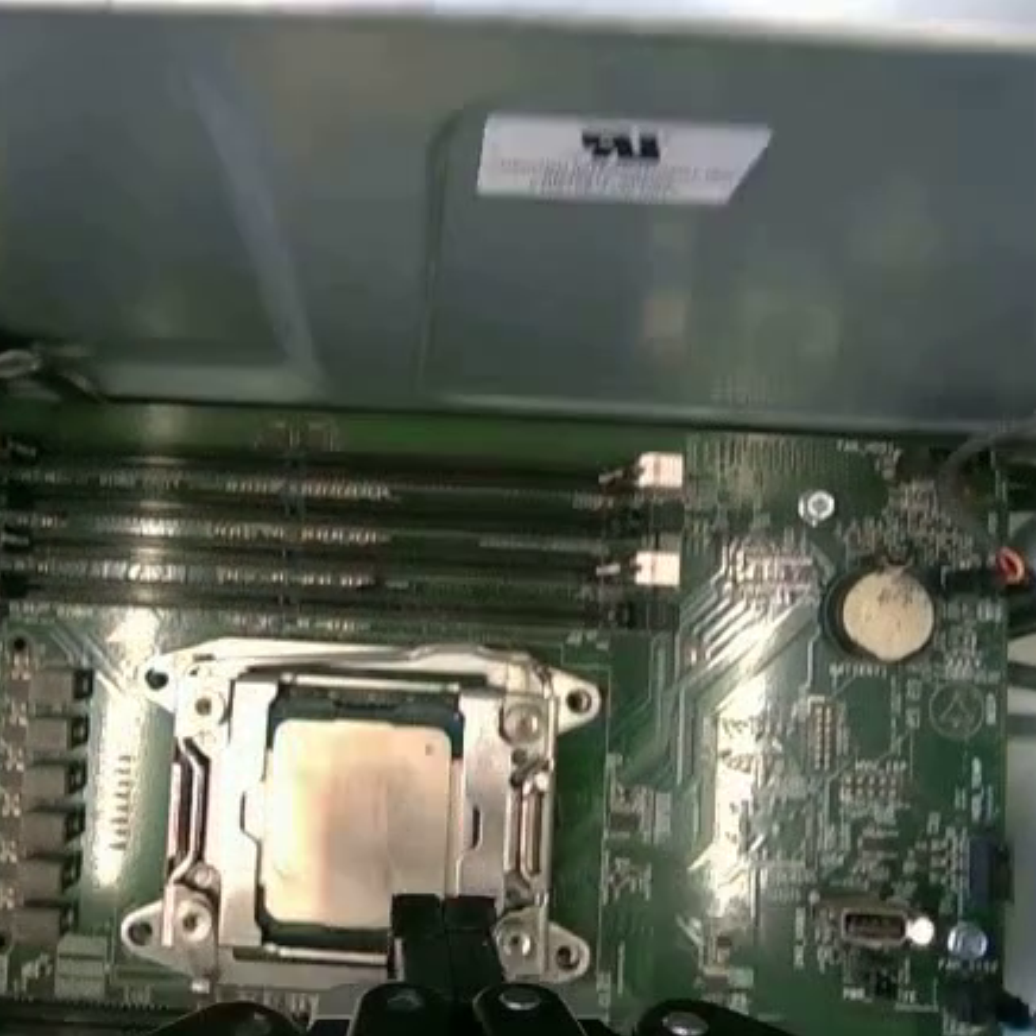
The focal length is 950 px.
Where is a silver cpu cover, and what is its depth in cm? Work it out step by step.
Position in the image: (348, 778)
Endpoints: (171, 810), (549, 823)
Apparent span = sqrt((549 - 171)**2 + (823 - 810)**2) = 378 px
Actual span ~ 8.1 cm
Depth = focal length * actual span / apparent span = 950 * 8.1 / 378 = 20.4 cm
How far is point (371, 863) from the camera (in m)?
0.20
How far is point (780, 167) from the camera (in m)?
0.10
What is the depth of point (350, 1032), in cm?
10.4
